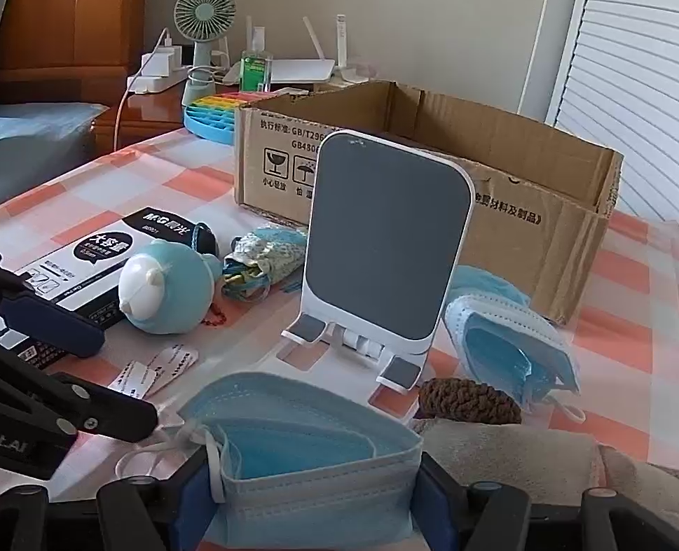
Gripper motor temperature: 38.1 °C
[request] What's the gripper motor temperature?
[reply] The gripper motor temperature is 38.1 °C.
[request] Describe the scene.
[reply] A table with a checked cloth is cluttered with household items, including an open cardboard box, a phone stand and a light blue rounded toy. Black gripper parts reach in from the bottom and left, with a blue face mask between the lower ones. Behind the table are a small green fan, a bottle and a white louvred panel.
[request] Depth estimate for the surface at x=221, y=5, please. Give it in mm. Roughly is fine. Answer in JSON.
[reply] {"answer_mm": 764}
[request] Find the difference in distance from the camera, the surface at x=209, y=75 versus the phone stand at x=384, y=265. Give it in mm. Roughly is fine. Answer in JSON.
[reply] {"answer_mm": 607}
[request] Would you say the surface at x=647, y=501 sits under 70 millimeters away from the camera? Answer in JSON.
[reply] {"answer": false}
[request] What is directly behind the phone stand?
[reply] An open cardboard box is behind the phone stand.
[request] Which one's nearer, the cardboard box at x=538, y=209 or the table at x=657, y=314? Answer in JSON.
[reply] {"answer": "cardboard box"}
